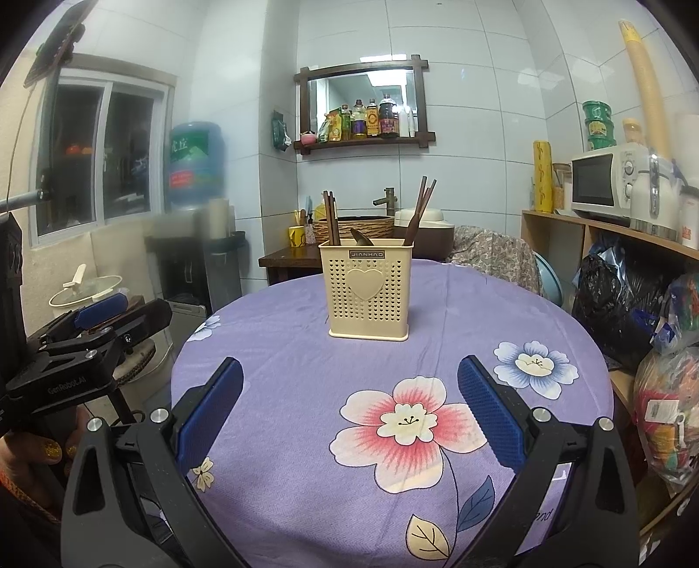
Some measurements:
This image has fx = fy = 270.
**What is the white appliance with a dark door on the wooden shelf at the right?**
It is a microwave oven.

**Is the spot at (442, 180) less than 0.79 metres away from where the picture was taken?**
no

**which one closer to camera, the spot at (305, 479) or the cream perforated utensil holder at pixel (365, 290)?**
spot at (305, 479)

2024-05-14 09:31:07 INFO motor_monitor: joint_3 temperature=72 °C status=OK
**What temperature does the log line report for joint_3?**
72 °C

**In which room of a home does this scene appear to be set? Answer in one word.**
Kitchen

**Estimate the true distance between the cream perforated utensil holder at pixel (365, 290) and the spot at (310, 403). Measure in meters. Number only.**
0.191

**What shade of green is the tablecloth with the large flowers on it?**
It's purple, not green.

